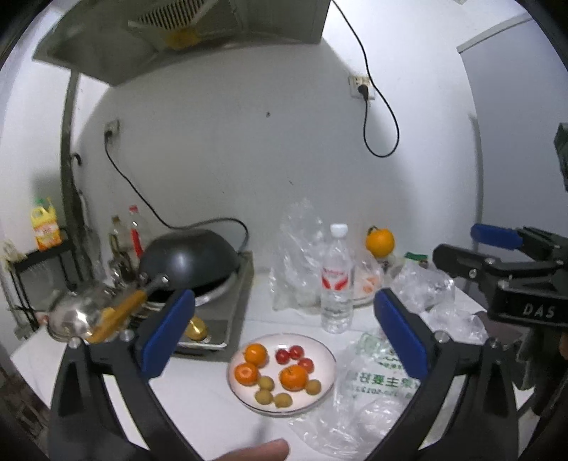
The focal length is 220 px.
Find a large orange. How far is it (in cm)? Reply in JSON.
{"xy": [380, 242], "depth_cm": 60.9}
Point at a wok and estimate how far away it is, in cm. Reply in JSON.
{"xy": [187, 255], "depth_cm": 47.3}
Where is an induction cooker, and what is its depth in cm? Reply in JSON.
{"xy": [227, 312], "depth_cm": 38.6}
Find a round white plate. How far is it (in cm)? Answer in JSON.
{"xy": [328, 358], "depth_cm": 31.0}
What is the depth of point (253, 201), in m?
0.70
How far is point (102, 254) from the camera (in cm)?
76.0
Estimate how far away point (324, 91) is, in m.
0.61
